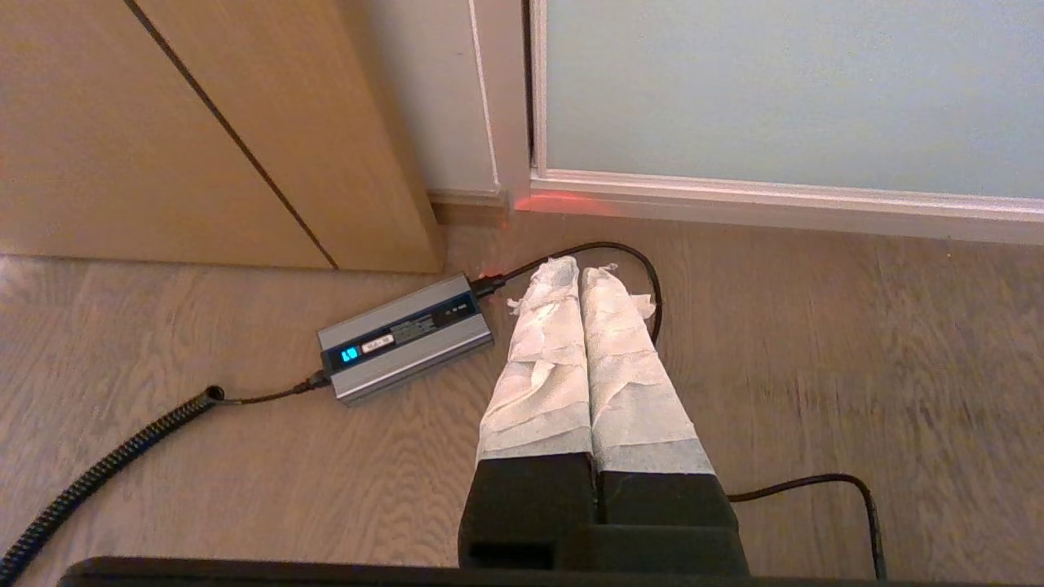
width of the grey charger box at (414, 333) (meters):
0.105
